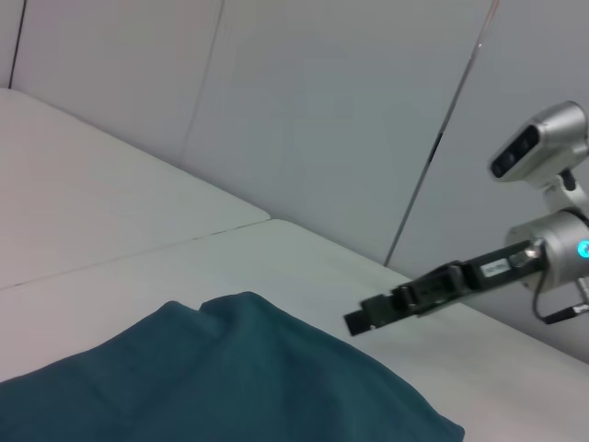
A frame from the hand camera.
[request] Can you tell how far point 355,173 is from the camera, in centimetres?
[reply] 83.3 cm
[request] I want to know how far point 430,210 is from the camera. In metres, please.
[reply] 0.796 m
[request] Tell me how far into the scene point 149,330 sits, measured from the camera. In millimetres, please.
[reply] 426 mm
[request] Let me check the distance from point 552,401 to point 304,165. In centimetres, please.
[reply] 46.4 cm
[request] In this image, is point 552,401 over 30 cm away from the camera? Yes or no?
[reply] yes
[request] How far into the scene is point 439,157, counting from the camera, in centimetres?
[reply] 77.9 cm
